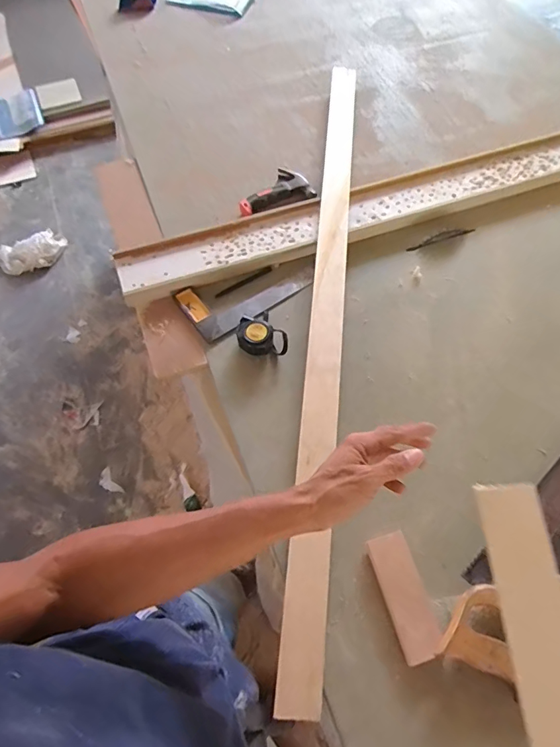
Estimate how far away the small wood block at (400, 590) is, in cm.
60.5
